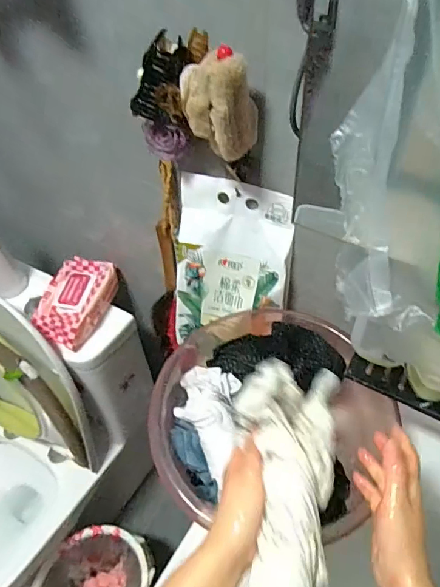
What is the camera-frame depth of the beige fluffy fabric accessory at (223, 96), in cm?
48.7
